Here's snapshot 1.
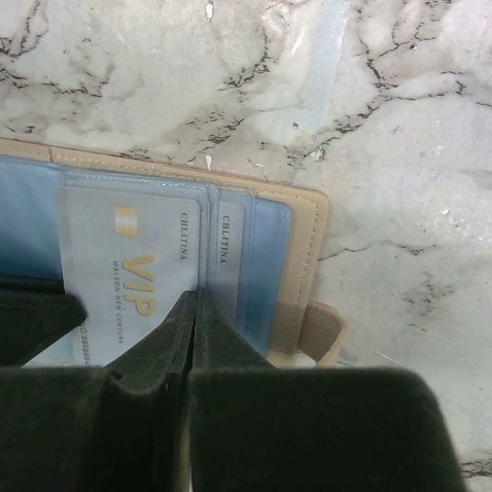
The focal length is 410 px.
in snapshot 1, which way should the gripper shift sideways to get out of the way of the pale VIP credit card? right
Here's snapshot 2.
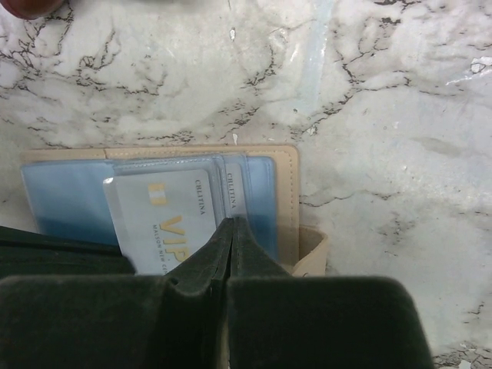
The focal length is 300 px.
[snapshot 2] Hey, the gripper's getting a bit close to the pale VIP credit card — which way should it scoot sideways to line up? left
